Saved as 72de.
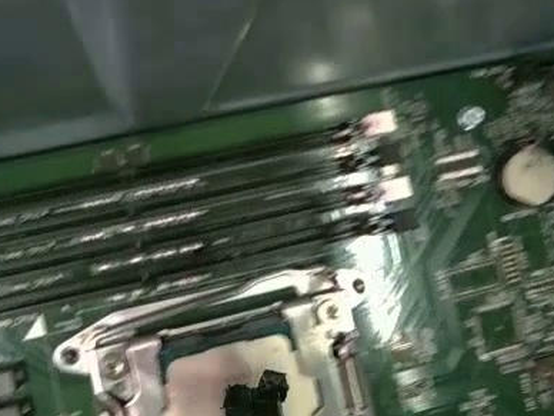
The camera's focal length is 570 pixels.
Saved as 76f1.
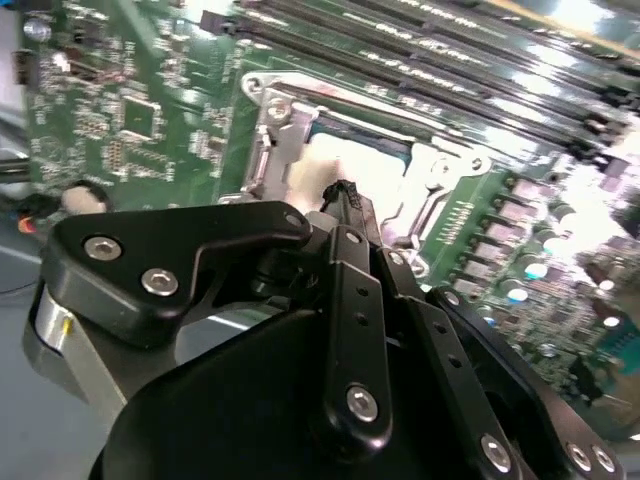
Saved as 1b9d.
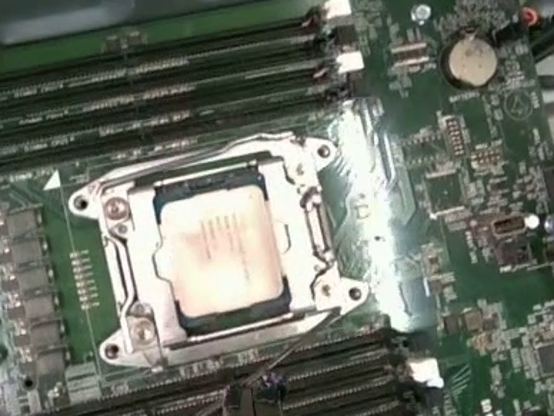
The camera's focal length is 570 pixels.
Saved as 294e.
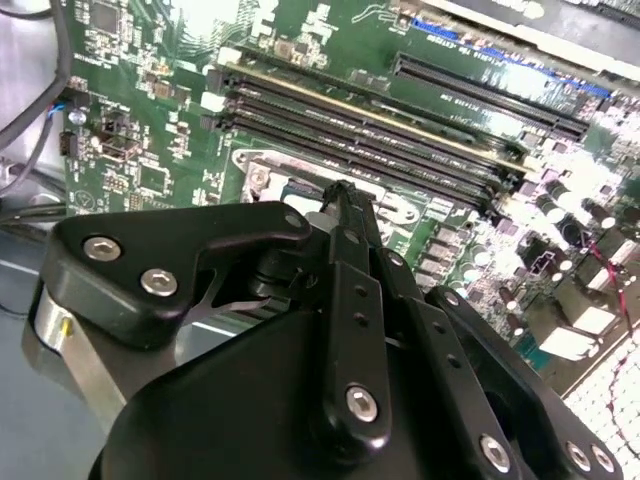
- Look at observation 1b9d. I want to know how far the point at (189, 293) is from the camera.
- The camera depth at the point at (189, 293) is 0.207 m.
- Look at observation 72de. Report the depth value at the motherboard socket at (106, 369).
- The distance between the camera and the motherboard socket at (106, 369) comes out to 0.169 m.
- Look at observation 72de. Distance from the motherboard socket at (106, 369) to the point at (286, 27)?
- The Euclidean distance from the point at (286, 27) to the motherboard socket at (106, 369) measures 0.117 m.
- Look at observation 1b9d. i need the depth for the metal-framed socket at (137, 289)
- Looking through the camera, the metal-framed socket at (137, 289) is about 0.205 m away.
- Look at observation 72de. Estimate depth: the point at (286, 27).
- The camera is separated from the point at (286, 27) by 0.107 m.
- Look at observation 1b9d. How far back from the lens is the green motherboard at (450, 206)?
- The distance from the camera to the green motherboard at (450, 206) is 0.235 m.
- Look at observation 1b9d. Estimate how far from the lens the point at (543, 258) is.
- The distance between the lens and the point at (543, 258) is 0.243 m.
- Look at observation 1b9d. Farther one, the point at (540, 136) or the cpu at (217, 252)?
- Comparing the cpu at (217, 252) and the point at (540, 136), the more distant object is the point at (540, 136).
